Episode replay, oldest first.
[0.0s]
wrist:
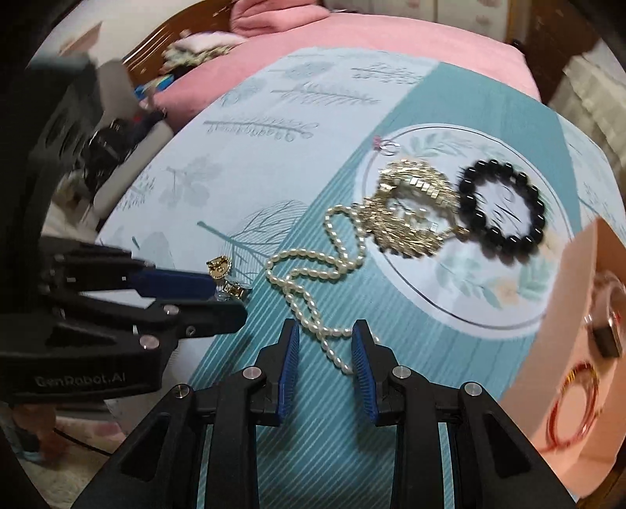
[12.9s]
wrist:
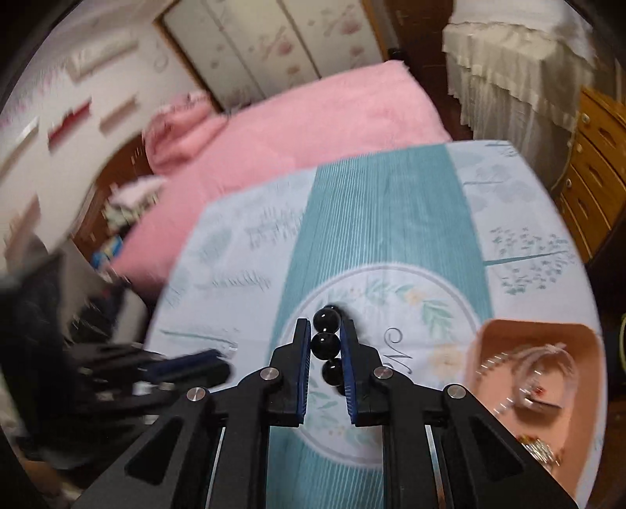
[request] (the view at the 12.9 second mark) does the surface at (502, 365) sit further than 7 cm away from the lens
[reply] yes
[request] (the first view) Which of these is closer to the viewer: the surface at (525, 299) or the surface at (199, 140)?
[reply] the surface at (525, 299)
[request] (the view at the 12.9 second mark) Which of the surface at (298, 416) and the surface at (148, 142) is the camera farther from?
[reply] the surface at (148, 142)
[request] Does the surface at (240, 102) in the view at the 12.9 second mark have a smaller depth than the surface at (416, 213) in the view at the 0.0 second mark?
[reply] no
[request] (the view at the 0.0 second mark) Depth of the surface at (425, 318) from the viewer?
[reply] about 13.3 cm
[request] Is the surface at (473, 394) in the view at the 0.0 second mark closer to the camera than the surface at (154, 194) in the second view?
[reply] yes
